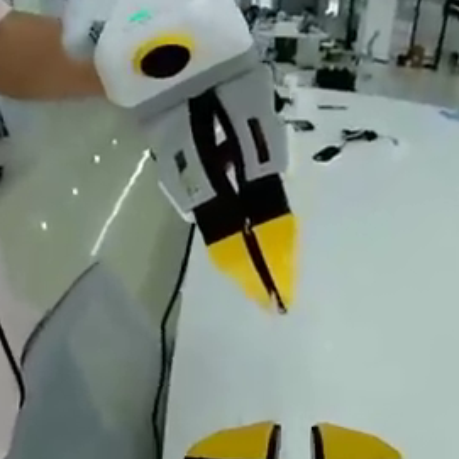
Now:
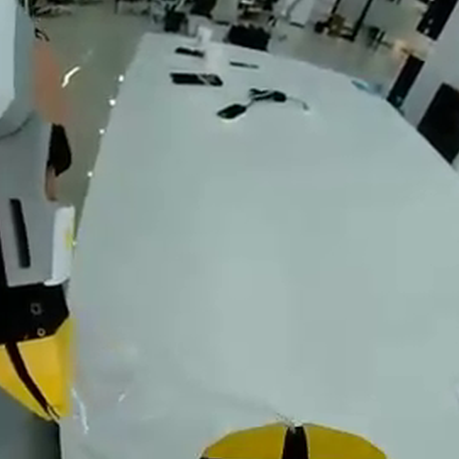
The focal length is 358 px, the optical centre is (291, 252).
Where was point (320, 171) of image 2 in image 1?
[417, 205]
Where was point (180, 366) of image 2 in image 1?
[283, 395]
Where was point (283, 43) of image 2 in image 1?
[369, 81]
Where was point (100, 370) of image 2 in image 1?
[206, 398]
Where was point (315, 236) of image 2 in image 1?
[415, 268]
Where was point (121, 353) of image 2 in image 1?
[226, 383]
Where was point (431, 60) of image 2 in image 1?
out of view
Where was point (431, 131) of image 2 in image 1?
out of view
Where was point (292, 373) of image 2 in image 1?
[392, 401]
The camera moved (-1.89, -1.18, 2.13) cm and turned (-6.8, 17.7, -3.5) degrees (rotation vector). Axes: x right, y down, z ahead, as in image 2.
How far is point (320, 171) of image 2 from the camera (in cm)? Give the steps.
In image 1: (417, 205)
Lens distortion: too large to triangulate
Depth ≈ 85.2 cm
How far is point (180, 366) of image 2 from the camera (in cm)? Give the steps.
In image 1: (283, 395)
Lens distortion: too large to triangulate
Depth ≈ 40.6 cm
